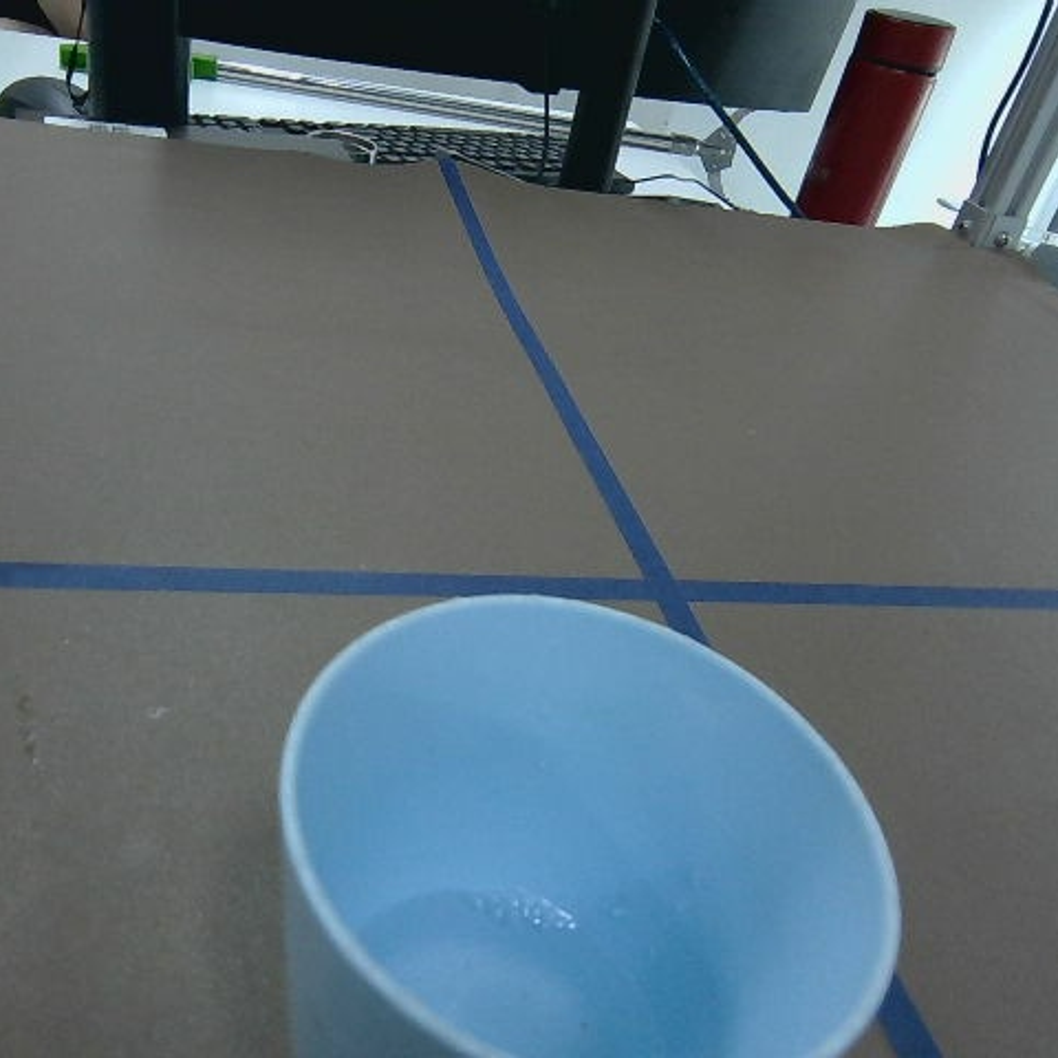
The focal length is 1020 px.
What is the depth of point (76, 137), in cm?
55.9
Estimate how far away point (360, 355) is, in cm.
40.3
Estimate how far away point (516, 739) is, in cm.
16.7
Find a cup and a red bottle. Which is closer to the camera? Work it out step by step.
Cup: at (583, 880), depth ≈ 17.7 cm
Red bottle: at (884, 98), depth ≈ 72.0 cm
Depths: 17.7 < 72.0
Closer to the camera: cup
